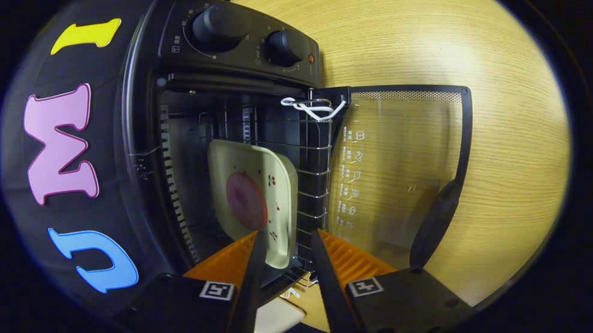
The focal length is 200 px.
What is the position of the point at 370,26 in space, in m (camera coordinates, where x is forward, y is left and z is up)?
(0.147, -0.085, 0.172)

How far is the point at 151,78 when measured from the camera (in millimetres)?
69

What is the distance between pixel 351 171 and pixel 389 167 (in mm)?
42

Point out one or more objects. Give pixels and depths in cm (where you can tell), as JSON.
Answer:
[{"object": "plate", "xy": [253, 202], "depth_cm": 20.5}, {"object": "open toaster oven", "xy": [230, 112]}]

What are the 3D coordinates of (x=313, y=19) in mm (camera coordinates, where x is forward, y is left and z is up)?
(178, -26, 210)

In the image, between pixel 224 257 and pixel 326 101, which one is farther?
pixel 326 101

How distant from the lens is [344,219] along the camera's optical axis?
0.229 meters

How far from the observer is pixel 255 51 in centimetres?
11.2

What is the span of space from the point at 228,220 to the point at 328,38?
294mm

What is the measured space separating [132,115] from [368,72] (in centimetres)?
20.4

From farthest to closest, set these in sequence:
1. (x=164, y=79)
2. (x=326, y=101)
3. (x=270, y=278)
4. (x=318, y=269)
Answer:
(x=270, y=278)
(x=326, y=101)
(x=318, y=269)
(x=164, y=79)

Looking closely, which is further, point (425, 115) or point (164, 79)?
point (425, 115)

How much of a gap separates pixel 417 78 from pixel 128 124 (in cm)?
22.7

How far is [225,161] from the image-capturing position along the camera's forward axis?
21.9 centimetres

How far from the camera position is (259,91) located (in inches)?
5.30

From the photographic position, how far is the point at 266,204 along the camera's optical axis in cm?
19.2

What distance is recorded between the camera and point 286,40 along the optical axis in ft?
0.379

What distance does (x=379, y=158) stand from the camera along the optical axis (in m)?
0.189
